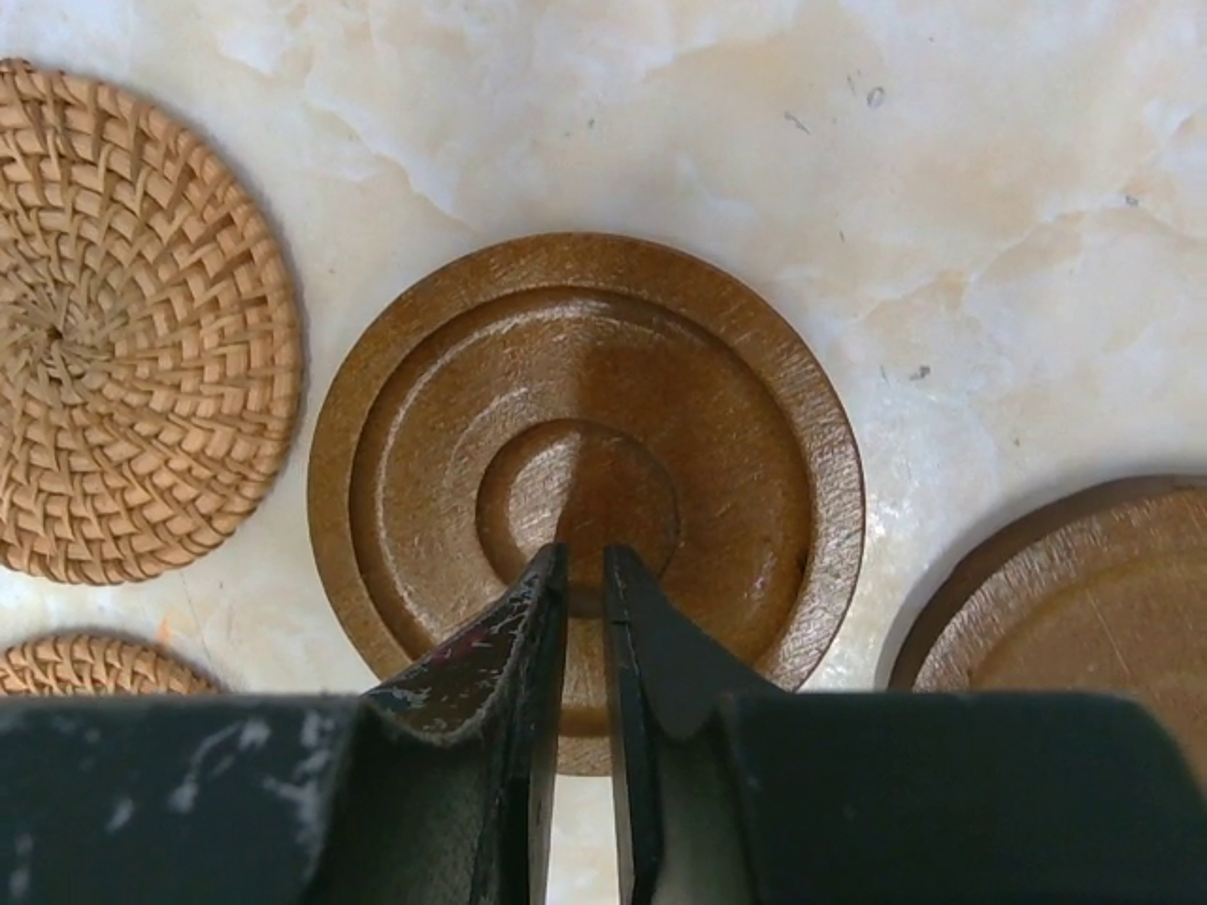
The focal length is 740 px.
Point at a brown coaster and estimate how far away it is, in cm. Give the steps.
Position in the image: (585, 391)
Opposite edges: (334, 602), (829, 384)
Size in pixels = √((829 − 334)² + (602 − 384)²) = 541 px
Actual size ≈ 10.9 cm
Distance = focal length × actual size ÷ size in pixels = 740 × 10.9 ÷ 541 = 14.9 cm
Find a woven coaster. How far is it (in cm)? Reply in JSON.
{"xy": [57, 664], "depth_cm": 17.1}
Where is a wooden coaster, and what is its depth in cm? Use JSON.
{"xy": [1083, 598], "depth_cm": 13.8}
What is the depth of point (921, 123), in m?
0.133
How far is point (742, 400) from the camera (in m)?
0.139
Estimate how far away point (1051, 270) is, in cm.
13.6
